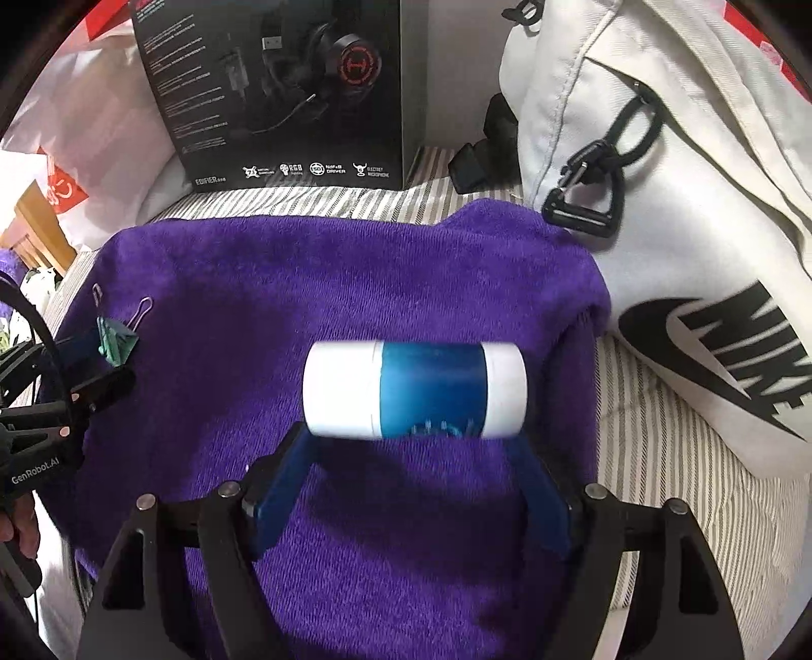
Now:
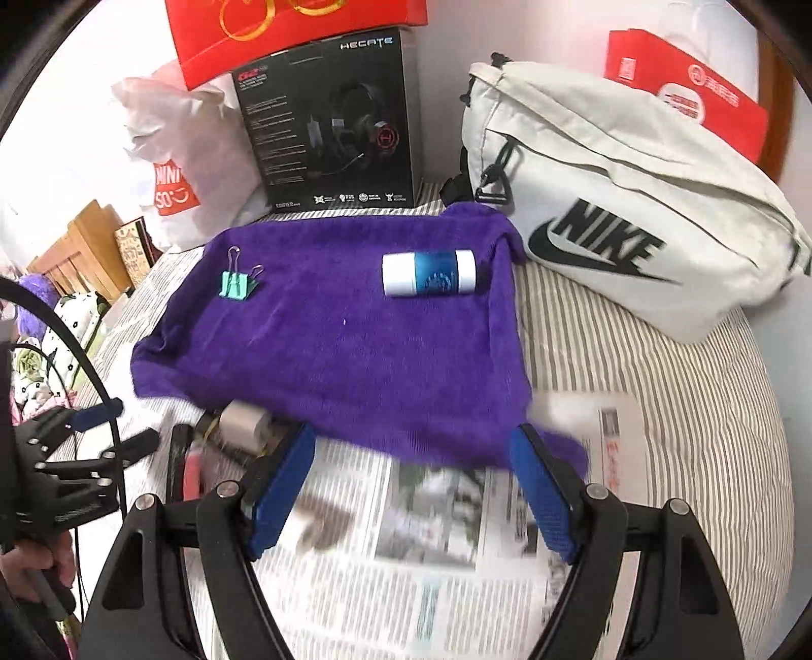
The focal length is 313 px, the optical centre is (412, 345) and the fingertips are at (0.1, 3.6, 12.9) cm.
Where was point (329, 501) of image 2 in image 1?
out of view
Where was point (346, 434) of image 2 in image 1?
out of view
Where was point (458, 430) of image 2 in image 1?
out of view
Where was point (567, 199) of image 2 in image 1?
[736, 271]
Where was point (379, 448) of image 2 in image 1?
out of view
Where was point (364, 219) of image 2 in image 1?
[294, 228]
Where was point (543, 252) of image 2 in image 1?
[645, 339]
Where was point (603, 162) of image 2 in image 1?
[788, 211]
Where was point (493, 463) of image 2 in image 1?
out of view
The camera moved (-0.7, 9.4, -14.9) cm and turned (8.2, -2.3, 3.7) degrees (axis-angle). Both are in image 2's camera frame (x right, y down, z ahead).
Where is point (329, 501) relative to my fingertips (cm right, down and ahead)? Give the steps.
Match in image 1: out of view, so can't triangulate
Estimated depth ≈ 17.8 cm
Right of the camera ≈ -5.3 cm
Down from the camera ≈ 10.0 cm
Offset = (right, down, depth) - fingertips = (-5.3, 10.0, 17.8) - (0.1, 3.6, 12.9) = (-5.4, 6.4, 4.9) cm
Between the fingers? no
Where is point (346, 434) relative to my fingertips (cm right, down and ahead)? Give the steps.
Match in image 1: out of view, so can't triangulate
Estimated depth ≈ 18.8 cm
Right of the camera ≈ -4.2 cm
Down from the camera ≈ 5.6 cm
Offset = (right, down, depth) - fingertips = (-4.2, 5.6, 18.8) - (0.1, 3.6, 12.9) = (-4.3, 2.0, 5.9) cm
Between the fingers? no
